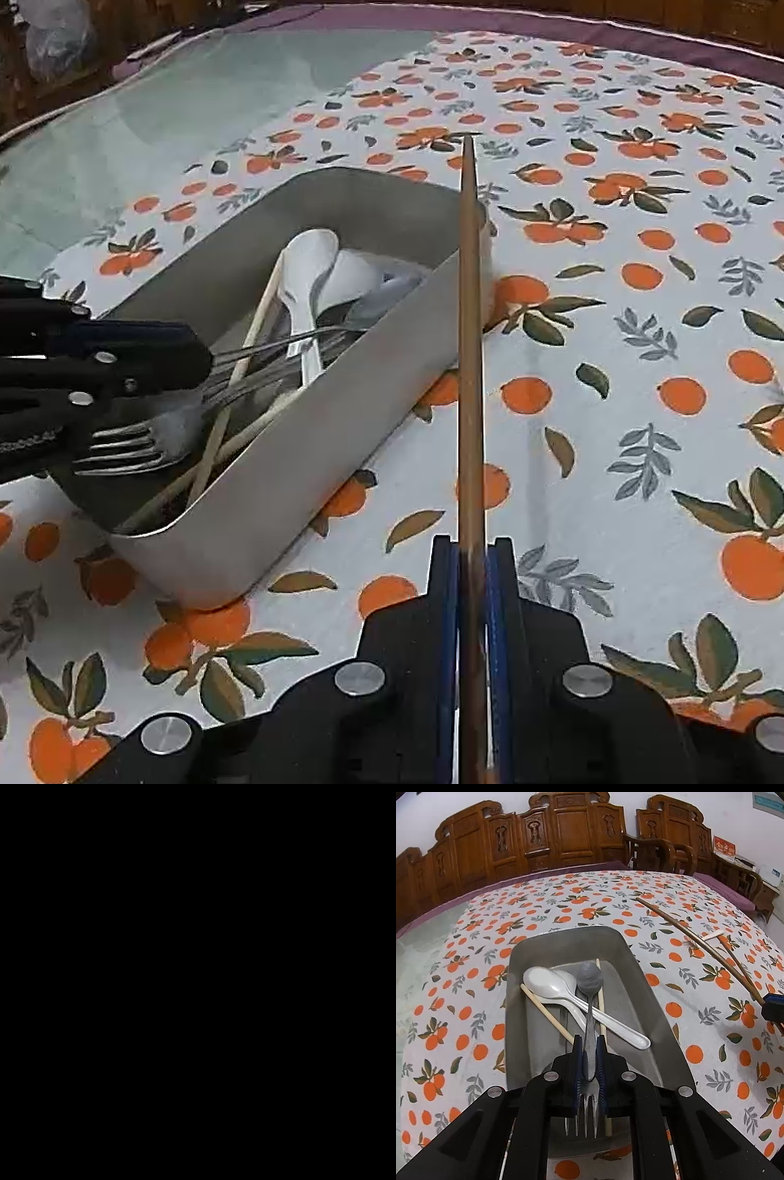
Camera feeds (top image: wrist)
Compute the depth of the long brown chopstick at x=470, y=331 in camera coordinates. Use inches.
6.3 inches.
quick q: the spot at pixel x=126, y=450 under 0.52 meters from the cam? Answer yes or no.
Yes.
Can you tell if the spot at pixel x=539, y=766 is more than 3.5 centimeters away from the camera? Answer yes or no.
Yes.
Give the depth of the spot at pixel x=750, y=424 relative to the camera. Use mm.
223 millimeters.
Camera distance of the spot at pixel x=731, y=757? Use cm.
6.1 centimeters.
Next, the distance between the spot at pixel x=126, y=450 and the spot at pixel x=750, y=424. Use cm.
25.8 centimeters.
